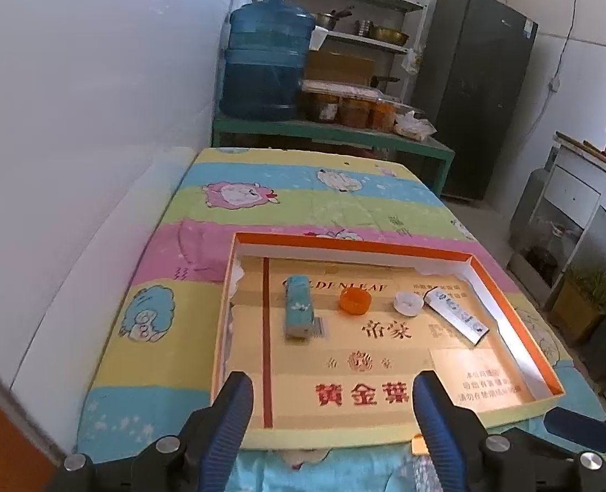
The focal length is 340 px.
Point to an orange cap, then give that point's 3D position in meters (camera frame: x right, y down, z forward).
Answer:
(356, 301), at (0.051, 0.053, 0.317)

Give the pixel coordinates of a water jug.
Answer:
(268, 64)

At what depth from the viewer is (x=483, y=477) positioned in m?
0.06

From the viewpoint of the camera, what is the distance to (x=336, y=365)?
0.26 meters

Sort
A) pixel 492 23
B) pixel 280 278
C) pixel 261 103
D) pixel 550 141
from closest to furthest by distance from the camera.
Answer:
pixel 280 278, pixel 261 103, pixel 492 23, pixel 550 141

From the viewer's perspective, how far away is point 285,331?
283 millimetres

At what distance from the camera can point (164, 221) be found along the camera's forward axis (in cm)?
44.0

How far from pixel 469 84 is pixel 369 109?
117.5 centimetres

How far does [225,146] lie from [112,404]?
3.110 feet

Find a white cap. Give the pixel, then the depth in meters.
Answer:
(408, 303), 0.323 meters

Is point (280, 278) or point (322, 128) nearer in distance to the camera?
point (280, 278)

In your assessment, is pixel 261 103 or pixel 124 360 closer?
pixel 124 360

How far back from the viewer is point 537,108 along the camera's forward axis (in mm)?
1758

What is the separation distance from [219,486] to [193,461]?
0.043 ft

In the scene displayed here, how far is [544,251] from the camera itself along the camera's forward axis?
134.5 cm

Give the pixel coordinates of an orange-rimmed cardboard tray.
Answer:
(515, 308)

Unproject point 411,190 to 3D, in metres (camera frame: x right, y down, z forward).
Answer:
(0.222, -0.119, 0.668)

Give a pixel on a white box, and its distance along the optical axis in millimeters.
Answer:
[457, 316], 316 millimeters

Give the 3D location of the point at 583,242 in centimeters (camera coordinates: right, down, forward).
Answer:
(115.1, -5.6, 104.4)

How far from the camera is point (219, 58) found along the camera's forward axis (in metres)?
0.86

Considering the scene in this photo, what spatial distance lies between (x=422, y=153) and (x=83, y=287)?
108.4cm

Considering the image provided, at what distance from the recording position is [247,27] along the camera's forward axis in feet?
2.78

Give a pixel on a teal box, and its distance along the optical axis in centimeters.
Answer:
(298, 305), 29.5 centimeters
